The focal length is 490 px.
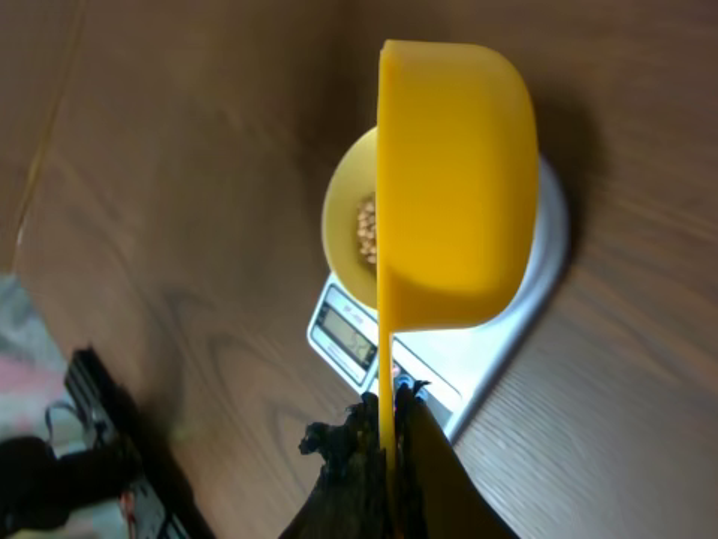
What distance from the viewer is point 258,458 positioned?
18.50 inches

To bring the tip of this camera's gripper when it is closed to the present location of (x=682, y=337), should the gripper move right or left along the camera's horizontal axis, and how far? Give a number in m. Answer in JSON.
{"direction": "right", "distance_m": 0.178}

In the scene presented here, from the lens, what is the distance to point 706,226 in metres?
0.260

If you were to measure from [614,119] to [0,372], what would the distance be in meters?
1.195

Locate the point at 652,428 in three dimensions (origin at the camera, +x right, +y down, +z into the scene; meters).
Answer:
(0.167, 0.091, 0.269)

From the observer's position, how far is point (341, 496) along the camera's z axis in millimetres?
65

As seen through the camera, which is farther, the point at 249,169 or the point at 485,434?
the point at 249,169

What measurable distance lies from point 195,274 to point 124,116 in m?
0.294

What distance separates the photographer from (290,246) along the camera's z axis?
1.511ft

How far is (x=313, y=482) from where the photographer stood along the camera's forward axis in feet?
1.393

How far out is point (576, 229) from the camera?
302mm

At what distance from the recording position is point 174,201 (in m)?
0.591

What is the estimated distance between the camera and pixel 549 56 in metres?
0.320

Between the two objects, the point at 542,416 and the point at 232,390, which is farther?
the point at 232,390

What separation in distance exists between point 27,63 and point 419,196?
0.941 meters

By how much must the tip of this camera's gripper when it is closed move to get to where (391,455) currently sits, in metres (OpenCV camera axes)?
(0.002, -0.005, -0.018)

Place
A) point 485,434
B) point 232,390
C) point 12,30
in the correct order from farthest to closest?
point 12,30 > point 232,390 > point 485,434

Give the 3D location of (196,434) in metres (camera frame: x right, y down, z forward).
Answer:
(-0.176, 0.180, 0.533)

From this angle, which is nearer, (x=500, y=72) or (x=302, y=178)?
(x=500, y=72)

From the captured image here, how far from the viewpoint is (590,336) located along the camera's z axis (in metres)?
0.293

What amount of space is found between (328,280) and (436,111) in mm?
321

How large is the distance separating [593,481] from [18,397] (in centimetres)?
118.5

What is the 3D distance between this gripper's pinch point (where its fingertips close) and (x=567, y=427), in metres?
0.248

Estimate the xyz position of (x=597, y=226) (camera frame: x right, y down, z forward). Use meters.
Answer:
(0.148, -0.026, 0.295)

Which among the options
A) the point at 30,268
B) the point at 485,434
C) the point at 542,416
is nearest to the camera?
the point at 542,416

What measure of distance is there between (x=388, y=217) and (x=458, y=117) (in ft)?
0.071

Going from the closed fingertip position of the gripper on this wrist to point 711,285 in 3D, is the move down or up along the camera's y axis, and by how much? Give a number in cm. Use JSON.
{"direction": "up", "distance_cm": 2.6}
